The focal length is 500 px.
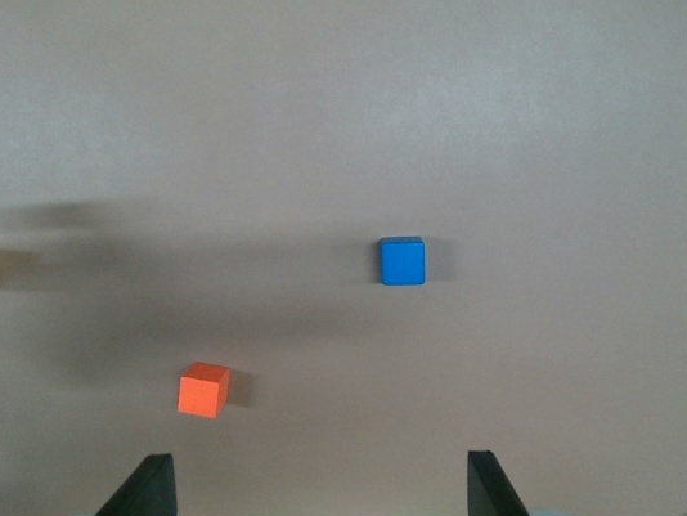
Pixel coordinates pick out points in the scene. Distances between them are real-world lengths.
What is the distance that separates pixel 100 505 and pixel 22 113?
1.812ft

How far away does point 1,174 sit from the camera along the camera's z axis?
25.21 inches

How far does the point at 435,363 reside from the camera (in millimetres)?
639

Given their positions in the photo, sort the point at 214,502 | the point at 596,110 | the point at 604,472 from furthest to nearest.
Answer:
the point at 214,502 > the point at 604,472 > the point at 596,110

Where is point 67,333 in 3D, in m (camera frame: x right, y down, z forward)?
(-0.374, 0.103, 0.676)

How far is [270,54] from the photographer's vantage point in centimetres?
58.7

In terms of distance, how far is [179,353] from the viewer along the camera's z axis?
0.667 m

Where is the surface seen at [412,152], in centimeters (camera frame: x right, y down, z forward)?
(8.2, -12.4, 59.4)

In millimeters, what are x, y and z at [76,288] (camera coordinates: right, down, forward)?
(-353, 41, 662)

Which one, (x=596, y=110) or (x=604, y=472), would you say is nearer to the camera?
(x=596, y=110)

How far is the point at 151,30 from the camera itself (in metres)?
0.594

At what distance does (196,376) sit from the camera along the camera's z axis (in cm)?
63.0

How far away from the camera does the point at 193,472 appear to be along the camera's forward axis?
0.700 metres

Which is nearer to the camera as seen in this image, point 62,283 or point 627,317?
point 627,317

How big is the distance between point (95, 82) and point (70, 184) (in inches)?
5.10

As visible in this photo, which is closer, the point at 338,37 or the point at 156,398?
the point at 338,37

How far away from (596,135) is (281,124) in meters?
0.368

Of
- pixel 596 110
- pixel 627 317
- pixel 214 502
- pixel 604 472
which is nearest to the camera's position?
pixel 596 110

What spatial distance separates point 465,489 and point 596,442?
187mm

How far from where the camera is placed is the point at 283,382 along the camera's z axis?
2.172 ft

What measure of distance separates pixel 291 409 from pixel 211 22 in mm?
492

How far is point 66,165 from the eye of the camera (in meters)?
0.632

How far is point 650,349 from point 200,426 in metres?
0.603
